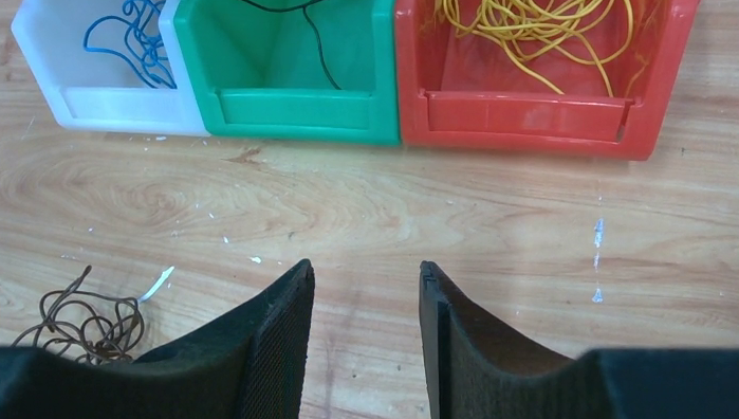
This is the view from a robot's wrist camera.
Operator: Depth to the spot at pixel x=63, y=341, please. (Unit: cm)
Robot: Roughly 29.2 cm
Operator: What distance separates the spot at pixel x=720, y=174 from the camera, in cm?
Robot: Roughly 21.8 cm
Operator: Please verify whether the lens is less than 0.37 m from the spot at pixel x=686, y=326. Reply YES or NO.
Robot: YES
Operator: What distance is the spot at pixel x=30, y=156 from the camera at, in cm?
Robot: Roughly 36.0 cm
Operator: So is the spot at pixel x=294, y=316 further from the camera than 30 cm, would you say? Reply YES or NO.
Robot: NO
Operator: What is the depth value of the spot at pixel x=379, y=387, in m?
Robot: Roughly 0.232 m
